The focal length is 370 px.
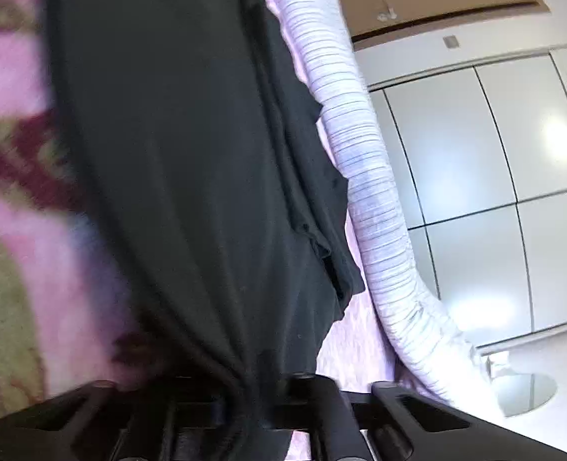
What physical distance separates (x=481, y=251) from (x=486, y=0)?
150.0 centimetres

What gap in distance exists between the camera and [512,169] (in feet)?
5.985

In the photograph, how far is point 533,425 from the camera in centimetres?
123.1

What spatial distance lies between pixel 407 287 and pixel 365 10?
5.865 ft

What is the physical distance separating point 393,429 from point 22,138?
136mm

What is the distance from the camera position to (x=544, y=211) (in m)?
1.779

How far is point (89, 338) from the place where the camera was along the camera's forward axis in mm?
108

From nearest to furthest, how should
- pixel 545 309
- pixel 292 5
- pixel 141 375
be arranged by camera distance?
1. pixel 141 375
2. pixel 292 5
3. pixel 545 309

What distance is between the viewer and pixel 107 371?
0.362ft

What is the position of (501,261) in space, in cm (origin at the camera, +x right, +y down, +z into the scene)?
(130.1, 15.0, 189.7)

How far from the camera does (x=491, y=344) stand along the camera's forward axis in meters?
1.940

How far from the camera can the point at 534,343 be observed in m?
1.840

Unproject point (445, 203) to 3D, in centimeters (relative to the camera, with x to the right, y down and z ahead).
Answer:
(94.1, -17.3, 198.8)

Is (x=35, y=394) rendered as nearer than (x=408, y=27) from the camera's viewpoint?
Yes

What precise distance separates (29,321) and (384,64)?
7.299 ft

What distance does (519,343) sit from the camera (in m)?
1.875

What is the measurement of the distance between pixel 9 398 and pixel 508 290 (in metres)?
2.336

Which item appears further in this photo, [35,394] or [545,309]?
[545,309]

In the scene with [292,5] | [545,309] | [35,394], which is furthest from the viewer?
[545,309]

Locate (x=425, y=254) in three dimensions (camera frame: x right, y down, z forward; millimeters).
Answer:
(840, 125, 2055)

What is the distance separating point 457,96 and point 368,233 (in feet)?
5.310

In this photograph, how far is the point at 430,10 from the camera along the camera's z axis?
172.4 centimetres

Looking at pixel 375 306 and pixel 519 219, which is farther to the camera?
pixel 519 219
